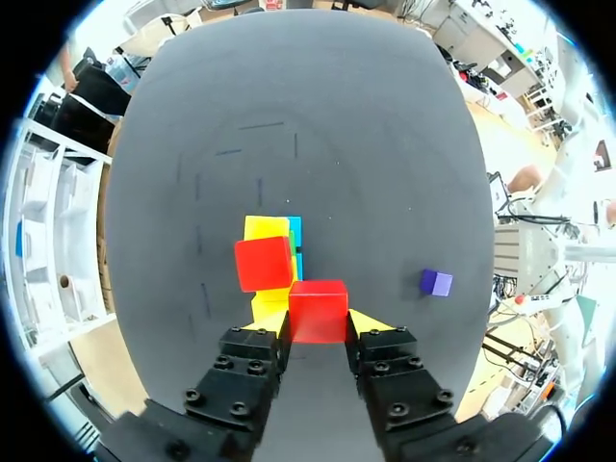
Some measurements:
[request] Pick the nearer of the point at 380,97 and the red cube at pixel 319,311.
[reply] The red cube at pixel 319,311.
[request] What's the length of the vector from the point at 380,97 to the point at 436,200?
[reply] About 6.9 inches.
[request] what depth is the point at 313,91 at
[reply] About 9.2 inches.
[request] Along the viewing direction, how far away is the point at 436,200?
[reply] About 9.8 inches.
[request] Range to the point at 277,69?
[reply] About 9.1 inches.
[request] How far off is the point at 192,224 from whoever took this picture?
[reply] About 8.6 inches.
